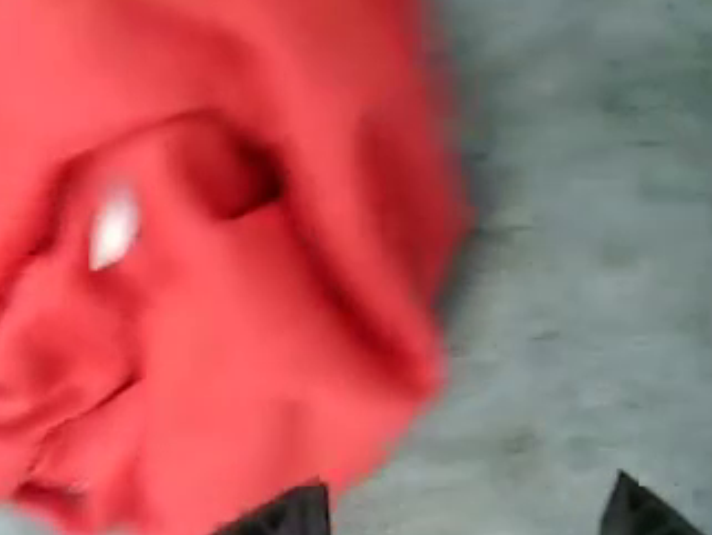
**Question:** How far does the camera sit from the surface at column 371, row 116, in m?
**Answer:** ~0.174m.

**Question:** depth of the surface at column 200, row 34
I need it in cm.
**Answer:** ~16.5cm.

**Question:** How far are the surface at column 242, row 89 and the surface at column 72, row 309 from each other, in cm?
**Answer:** ~5.8cm.

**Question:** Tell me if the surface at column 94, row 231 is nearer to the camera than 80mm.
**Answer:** No.

